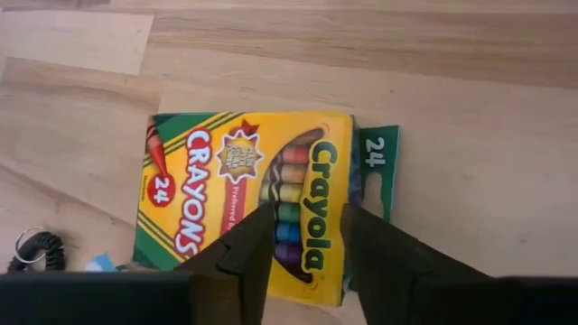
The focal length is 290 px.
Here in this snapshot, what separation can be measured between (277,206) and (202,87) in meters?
0.09

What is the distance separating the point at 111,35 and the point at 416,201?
0.22m

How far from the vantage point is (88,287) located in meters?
0.03

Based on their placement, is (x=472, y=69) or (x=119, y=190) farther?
(x=119, y=190)

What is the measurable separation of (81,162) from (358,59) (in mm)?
191

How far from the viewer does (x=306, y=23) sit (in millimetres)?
143

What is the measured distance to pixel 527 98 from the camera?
0.11m

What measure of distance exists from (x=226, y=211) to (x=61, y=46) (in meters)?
0.21

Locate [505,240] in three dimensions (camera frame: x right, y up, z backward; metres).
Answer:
(0.079, -0.027, -0.104)

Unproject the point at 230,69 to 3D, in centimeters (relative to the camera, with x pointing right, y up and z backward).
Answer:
(-3.0, 5.1, -15.8)

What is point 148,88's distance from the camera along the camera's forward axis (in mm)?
181

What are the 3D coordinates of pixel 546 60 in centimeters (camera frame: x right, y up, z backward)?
(9.4, 3.8, -10.5)

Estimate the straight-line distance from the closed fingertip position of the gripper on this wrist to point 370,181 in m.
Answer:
0.03

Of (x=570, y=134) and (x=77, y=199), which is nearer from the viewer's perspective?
(x=570, y=134)

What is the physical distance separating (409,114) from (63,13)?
0.865ft

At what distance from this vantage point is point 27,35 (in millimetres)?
240

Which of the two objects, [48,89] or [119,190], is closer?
[119,190]

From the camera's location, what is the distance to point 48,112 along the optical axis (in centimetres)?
21.9

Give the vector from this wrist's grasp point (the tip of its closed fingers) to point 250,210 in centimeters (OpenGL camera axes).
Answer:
(-2.5, 0.0, -0.5)

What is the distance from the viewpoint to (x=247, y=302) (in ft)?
0.21

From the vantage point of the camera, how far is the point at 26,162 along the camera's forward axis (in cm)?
22.4

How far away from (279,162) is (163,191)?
0.189 feet

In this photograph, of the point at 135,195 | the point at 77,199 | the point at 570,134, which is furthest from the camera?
the point at 77,199

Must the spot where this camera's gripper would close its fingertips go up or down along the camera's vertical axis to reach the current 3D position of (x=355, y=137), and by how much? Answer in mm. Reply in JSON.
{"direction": "up", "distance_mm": 29}

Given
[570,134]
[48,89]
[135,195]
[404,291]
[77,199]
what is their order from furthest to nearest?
[48,89], [77,199], [135,195], [570,134], [404,291]

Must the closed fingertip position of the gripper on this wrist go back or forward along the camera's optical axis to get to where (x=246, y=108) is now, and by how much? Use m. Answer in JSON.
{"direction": "forward", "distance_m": 0.043}

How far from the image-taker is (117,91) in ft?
0.63
